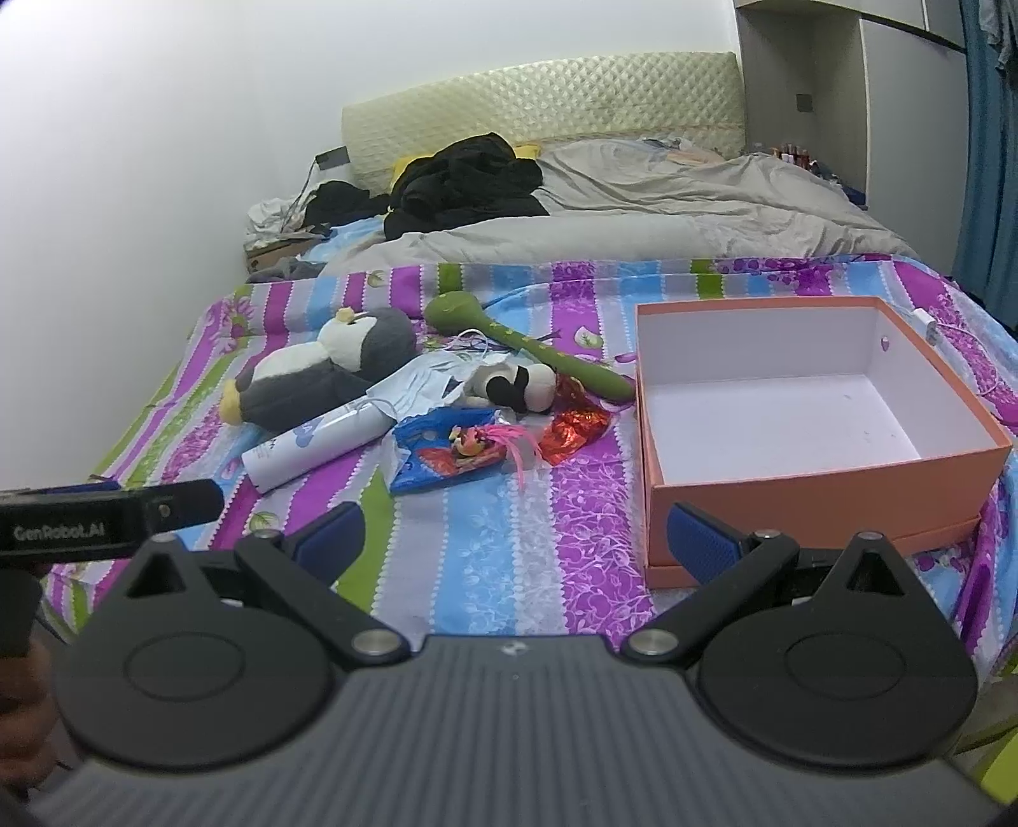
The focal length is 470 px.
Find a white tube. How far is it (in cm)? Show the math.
Location: (351, 426)
Endpoints: (308, 421), (328, 461)
Span in pixels = √((328 - 308)² + (461 - 421)²) = 45 px
Physical span ≈ 5.6 cm
Distance from the camera = focal length · physical span / span in pixels = 470 · 5.6 / 45 = 58.5 cm
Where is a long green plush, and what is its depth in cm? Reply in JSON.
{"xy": [453, 311], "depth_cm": 79.5}
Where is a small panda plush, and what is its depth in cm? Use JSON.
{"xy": [525, 389], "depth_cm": 55.8}
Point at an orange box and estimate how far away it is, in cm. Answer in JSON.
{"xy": [811, 417], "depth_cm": 48.3}
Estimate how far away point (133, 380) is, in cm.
113.7
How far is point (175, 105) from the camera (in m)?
1.20
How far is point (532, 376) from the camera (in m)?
0.57
